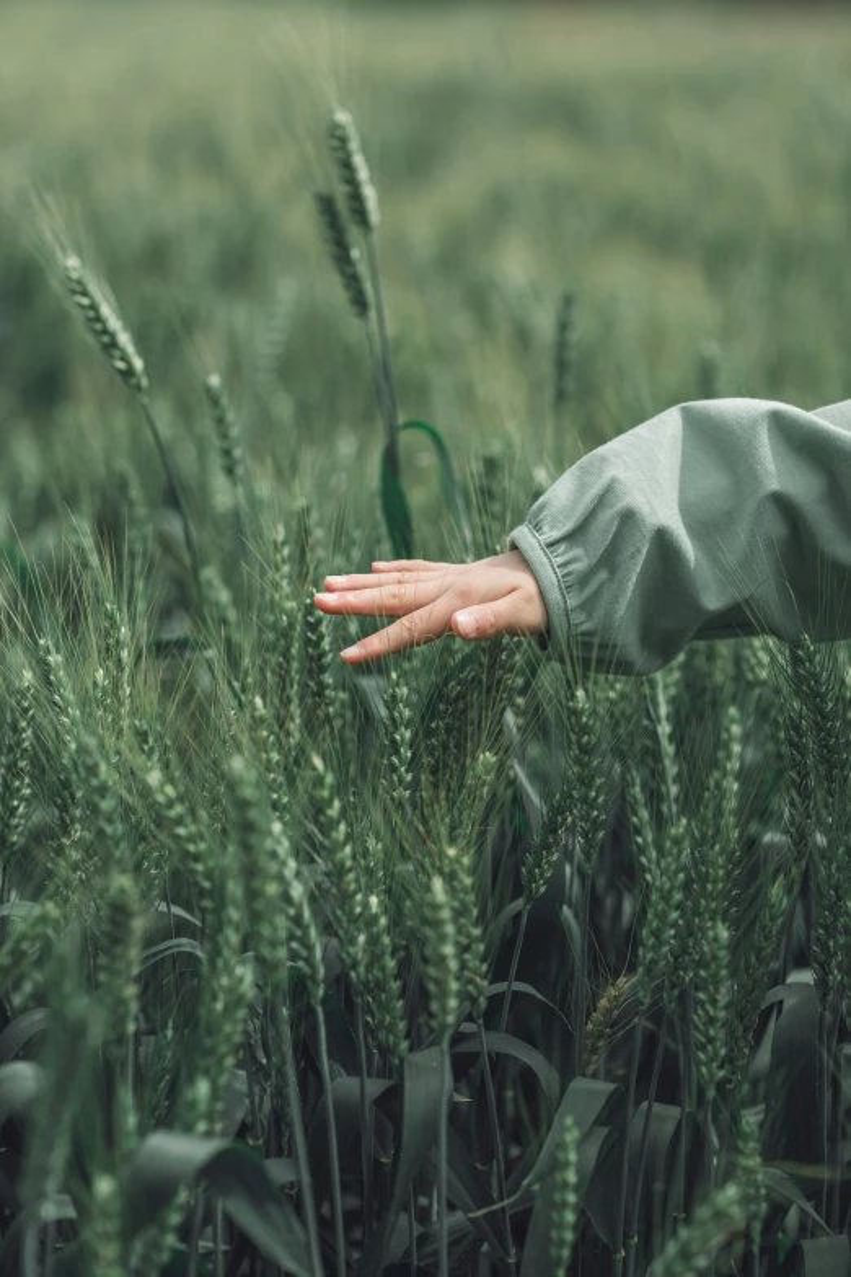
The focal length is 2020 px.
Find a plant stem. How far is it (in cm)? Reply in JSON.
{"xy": [498, 1140], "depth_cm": 106.8}
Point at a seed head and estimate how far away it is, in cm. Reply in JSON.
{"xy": [106, 326], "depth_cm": 136.6}
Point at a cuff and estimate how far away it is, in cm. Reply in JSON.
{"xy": [546, 587], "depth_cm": 112.8}
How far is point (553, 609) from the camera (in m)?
1.127
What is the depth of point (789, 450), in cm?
117.9
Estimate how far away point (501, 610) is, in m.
1.113
